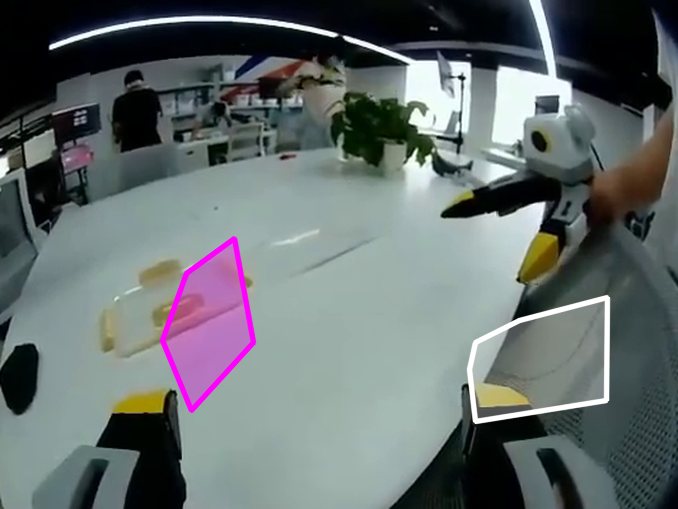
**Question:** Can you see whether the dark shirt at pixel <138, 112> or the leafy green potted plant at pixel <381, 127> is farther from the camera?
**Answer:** That would be the dark shirt.

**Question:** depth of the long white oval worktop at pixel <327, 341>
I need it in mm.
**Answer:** I'd estimate 251mm.

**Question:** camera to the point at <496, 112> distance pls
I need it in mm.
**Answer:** I'd estimate 4286mm.

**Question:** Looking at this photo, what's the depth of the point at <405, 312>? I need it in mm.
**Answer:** Somewhere near 291mm.

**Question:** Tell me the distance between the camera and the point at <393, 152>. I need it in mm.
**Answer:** That's 796mm.

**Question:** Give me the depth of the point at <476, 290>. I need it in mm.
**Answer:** The camera is 330mm from the point at <476, 290>.

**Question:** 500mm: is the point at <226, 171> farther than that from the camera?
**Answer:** yep

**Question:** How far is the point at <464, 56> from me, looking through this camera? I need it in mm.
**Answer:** The point at <464, 56> sits about 4128mm away.

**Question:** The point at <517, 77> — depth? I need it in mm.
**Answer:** 3621mm from the camera.

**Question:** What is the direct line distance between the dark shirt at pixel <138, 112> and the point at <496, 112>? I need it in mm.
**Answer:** Somewhere around 5867mm.

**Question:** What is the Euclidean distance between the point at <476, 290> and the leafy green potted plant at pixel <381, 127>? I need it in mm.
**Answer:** It's about 617mm.

